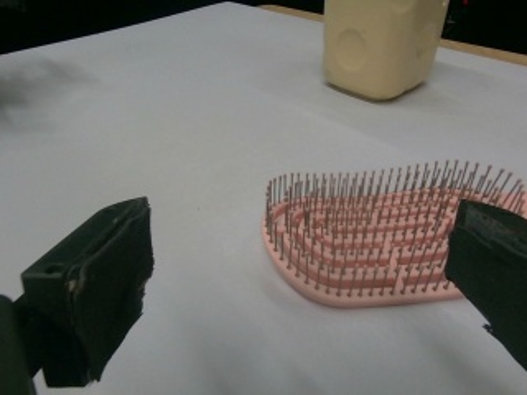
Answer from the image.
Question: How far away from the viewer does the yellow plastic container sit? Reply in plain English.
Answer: The depth at the yellow plastic container is 28.5 cm.

